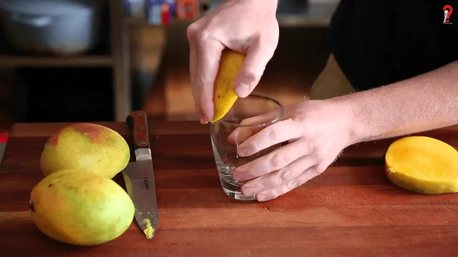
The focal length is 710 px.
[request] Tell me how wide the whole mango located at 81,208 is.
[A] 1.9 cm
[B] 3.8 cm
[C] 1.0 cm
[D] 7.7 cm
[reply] [D] 7.7 cm
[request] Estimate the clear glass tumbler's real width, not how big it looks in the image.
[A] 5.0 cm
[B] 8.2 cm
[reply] [B] 8.2 cm
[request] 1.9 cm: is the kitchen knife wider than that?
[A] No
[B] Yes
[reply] [B] Yes
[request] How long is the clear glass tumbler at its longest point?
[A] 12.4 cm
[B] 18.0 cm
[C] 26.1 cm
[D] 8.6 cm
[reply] [A] 12.4 cm
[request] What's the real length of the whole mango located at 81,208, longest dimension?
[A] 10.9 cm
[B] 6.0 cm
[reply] [A] 10.9 cm
